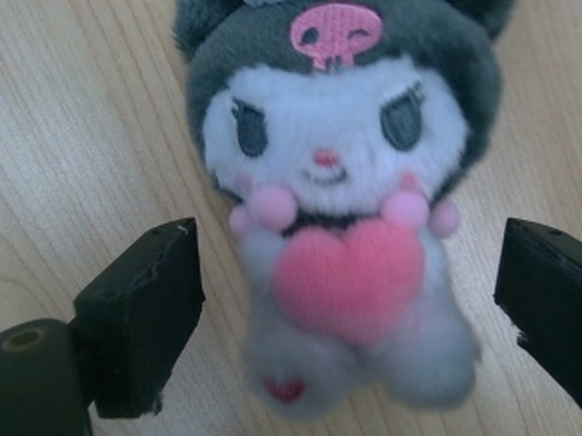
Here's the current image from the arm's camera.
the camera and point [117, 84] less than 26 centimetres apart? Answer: yes
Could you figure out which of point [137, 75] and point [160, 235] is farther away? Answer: point [137, 75]
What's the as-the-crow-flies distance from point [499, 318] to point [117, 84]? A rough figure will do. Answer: approximately 14 centimetres
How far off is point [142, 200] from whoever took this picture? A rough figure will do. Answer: approximately 13 centimetres
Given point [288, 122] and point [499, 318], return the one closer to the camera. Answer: point [288, 122]
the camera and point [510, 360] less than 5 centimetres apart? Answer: no
